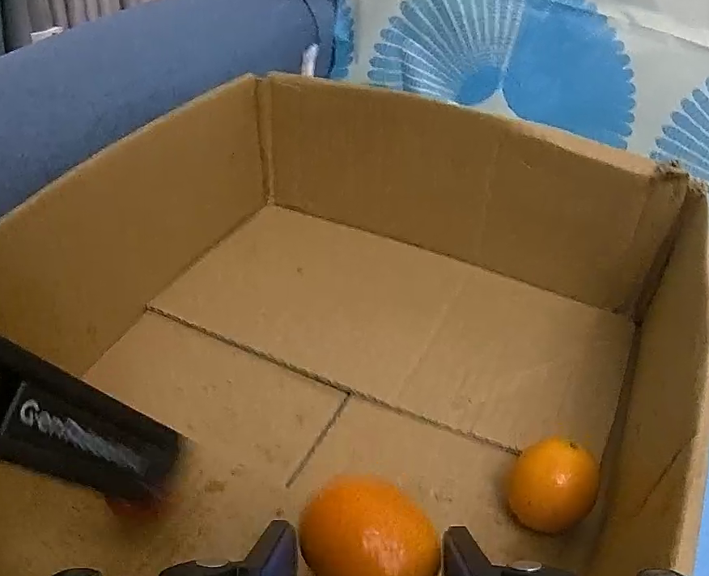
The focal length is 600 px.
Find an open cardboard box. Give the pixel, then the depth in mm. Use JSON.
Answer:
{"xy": [691, 373], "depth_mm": 182}

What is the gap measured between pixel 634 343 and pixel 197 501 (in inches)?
9.75

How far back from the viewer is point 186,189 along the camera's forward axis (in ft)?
1.149

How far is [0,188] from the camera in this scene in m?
0.300

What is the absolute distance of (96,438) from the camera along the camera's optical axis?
116 millimetres

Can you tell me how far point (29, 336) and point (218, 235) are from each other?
0.153 m

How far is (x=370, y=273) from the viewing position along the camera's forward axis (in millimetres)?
369

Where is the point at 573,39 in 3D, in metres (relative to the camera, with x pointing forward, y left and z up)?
(0.516, -0.201, 0.243)

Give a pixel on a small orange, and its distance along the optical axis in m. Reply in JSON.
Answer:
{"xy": [554, 484], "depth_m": 0.217}

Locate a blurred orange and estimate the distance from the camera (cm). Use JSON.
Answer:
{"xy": [369, 540], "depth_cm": 12.0}

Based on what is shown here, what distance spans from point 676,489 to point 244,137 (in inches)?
12.90

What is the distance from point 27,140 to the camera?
1.057 ft

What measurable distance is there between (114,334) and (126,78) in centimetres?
19.4

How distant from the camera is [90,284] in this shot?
0.972ft

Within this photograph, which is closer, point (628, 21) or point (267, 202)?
point (267, 202)

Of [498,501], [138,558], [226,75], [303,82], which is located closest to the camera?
[138,558]

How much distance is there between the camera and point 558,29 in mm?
518

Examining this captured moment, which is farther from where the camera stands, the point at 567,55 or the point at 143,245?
the point at 567,55

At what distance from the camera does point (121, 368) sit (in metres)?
0.306

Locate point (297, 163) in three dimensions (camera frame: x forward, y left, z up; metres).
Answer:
(0.403, 0.038, 0.084)
